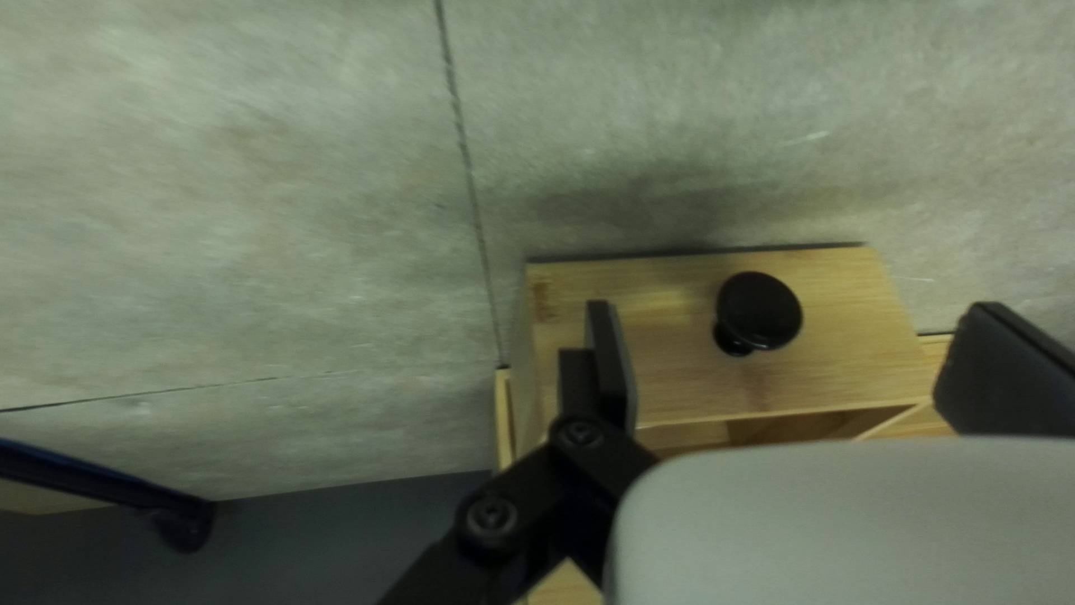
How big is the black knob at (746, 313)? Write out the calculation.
Real size ≈ 3.0 cm
Edges: (716, 313), (802, 313)
Apparent size = 802 − 716 = 86 px
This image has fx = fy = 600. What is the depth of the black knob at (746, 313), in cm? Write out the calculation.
Depth = focal length × real size / apparent size = 600 × 3.0 / 86 = 20.9 cm
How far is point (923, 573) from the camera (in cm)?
6.4
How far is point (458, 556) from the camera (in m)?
0.092
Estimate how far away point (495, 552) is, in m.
0.092
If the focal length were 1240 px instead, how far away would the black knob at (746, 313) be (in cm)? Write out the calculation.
Depth = focal length × real size / apparent size = 1240 × 3.0 / 86 = 43.3 cm
